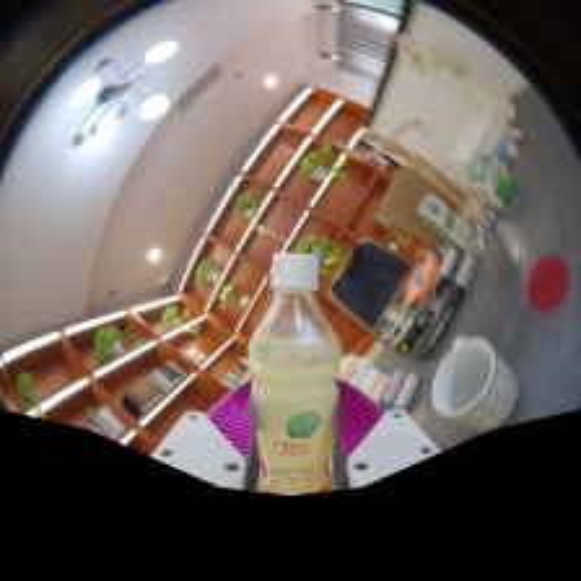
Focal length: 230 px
Q: If you measured from the camera, would the tabletop at pixel column 424, row 390 or pixel column 335, row 151 be closer?
A: tabletop at pixel column 424, row 390
Q: If you measured from the camera, would the white cup at pixel column 470, row 382 or pixel column 180, row 364 be closer?
A: white cup at pixel column 470, row 382
Q: If you measured from the camera, would pixel column 271, row 162 or pixel column 203, row 164 be closer?
A: pixel column 203, row 164
Q: If you measured from the camera, would pixel column 416, row 304 or pixel column 169, row 188 be closer?
A: pixel column 416, row 304
